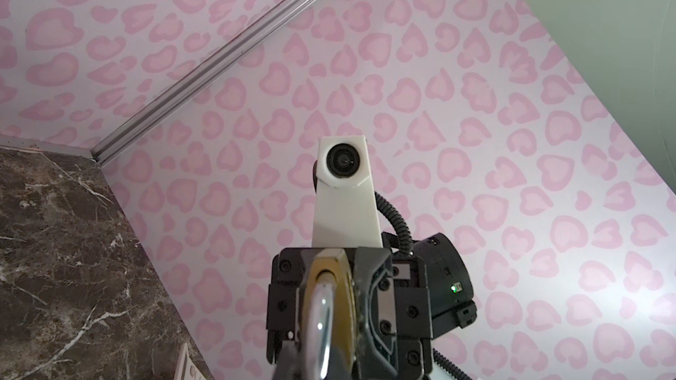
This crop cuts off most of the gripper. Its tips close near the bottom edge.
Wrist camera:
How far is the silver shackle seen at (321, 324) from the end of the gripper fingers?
1.2 cm
